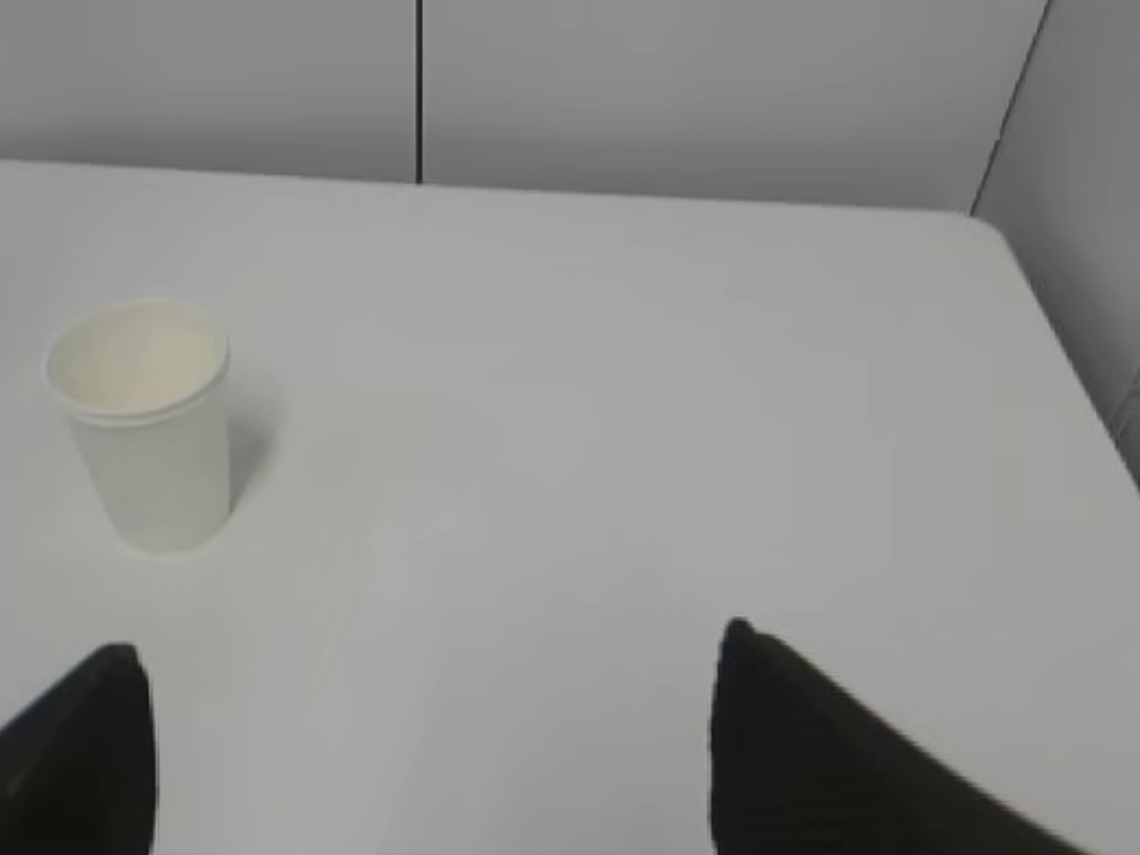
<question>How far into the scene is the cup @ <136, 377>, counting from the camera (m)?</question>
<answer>That's 0.462 metres.</answer>
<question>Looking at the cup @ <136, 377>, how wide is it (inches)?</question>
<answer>I'd say 2.4 inches.</answer>
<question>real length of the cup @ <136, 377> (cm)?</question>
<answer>Around 10.4 centimetres, longest side.</answer>
